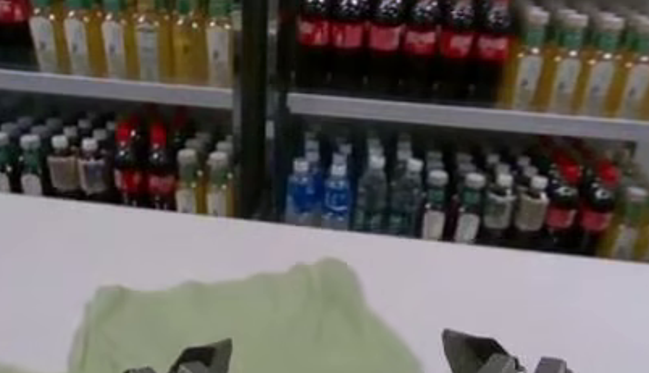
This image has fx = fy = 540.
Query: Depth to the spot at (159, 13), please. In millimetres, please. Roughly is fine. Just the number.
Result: 1118
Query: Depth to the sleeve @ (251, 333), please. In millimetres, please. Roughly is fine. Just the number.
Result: 309
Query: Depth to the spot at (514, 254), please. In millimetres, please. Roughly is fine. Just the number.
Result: 417
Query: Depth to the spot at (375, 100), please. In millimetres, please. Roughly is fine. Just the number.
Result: 1096
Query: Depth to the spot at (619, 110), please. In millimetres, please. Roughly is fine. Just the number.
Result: 1102
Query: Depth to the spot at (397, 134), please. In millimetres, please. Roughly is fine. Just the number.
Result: 1362
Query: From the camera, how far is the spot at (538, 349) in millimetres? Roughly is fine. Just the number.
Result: 312
